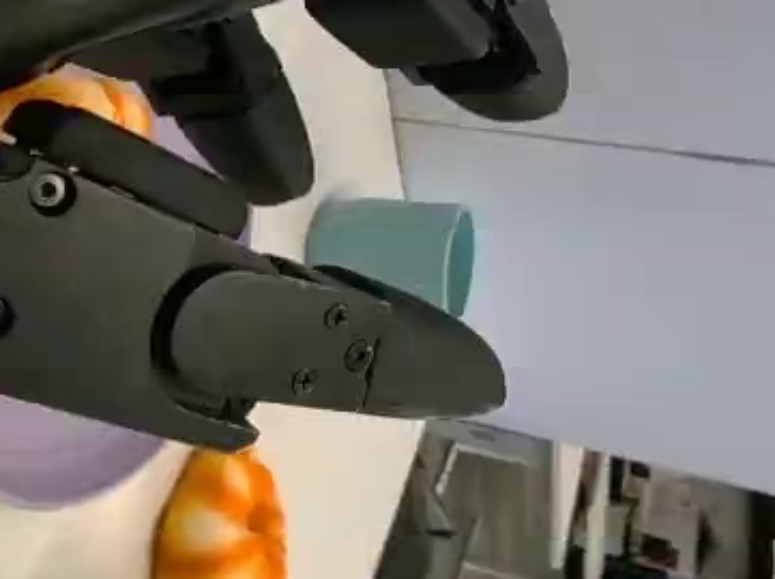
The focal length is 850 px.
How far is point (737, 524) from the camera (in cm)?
547.8
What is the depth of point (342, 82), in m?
0.594
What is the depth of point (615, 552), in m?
5.908
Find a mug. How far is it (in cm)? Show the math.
Pixel: (393, 254)
Edges: (316, 210), (472, 265)
Apparent span = √((472 − 316)² + (265 − 210)²) = 165 px
Physical span ≈ 11.4 cm
Distance = focal length × physical span / apparent span = 850 × 11.4 / 165 = 58.7 cm
